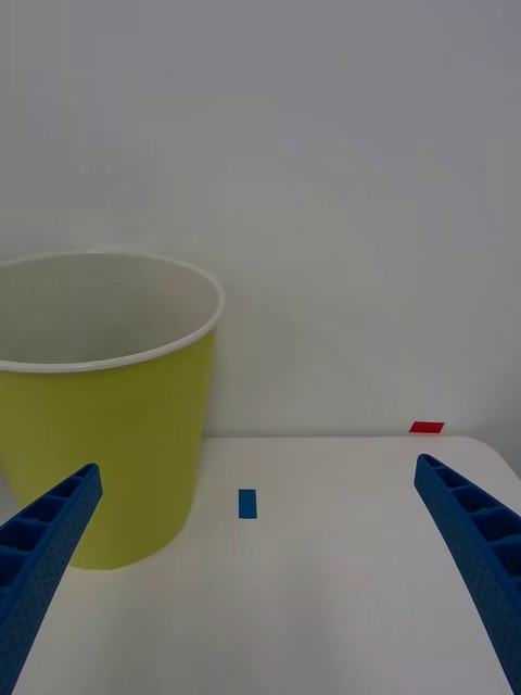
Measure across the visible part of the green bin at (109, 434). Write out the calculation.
Actual size ≈ 28.5 cm
Edges: (112, 253), (112, 568)
Size in the image = 568 − 253 = 315 px
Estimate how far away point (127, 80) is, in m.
0.343
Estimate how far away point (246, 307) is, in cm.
45.2
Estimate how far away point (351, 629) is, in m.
0.344
